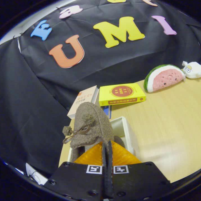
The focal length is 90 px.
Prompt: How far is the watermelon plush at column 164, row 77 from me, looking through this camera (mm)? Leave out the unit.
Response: 456

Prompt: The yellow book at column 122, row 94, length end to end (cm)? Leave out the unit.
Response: 27.1

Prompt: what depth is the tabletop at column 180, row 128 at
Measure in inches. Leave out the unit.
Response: 10.9

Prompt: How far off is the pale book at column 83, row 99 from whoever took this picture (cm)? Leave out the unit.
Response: 58.3

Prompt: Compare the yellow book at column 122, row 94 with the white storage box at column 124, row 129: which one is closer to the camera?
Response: white storage box

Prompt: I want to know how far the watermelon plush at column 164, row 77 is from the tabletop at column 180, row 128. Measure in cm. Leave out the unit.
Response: 35.1

